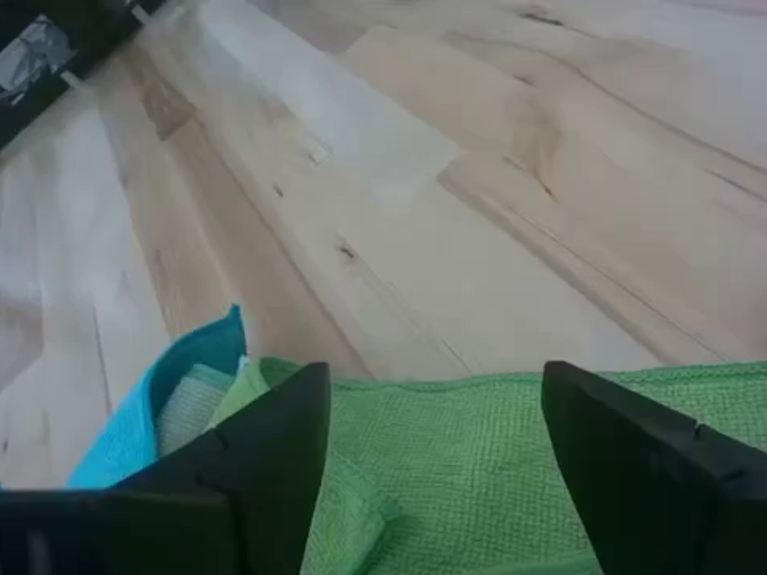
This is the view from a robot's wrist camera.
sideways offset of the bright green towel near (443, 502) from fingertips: Right 6 mm.
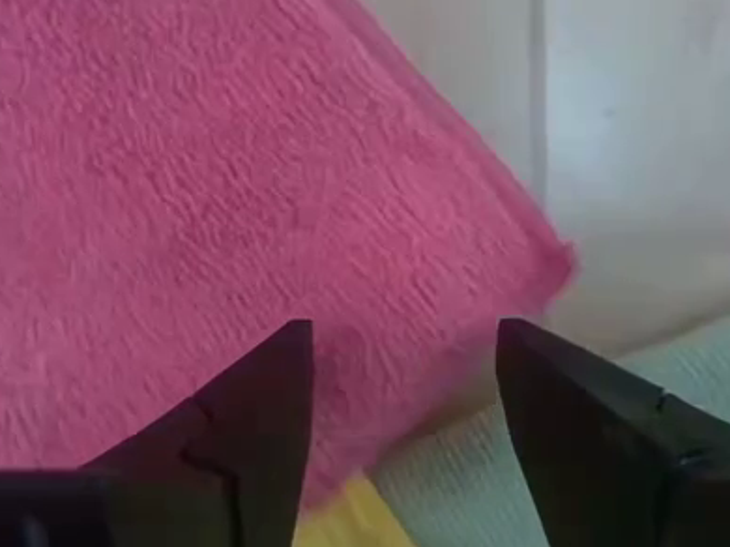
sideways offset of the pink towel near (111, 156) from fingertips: Left 62 mm.
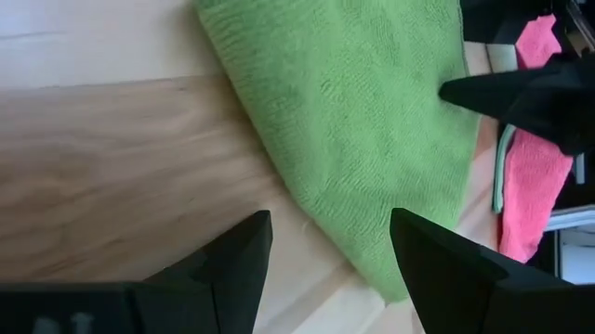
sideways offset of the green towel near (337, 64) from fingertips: Right 5 mm.
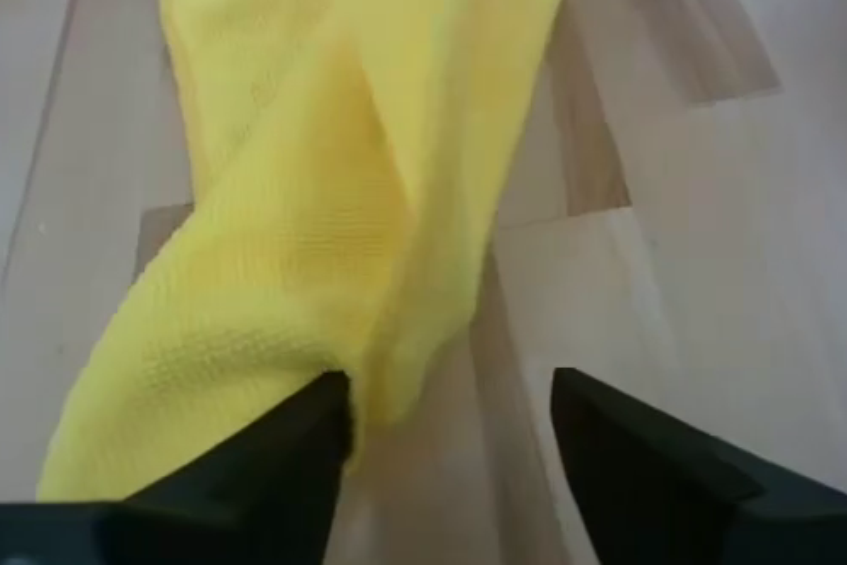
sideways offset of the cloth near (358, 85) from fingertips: Left 20 mm.
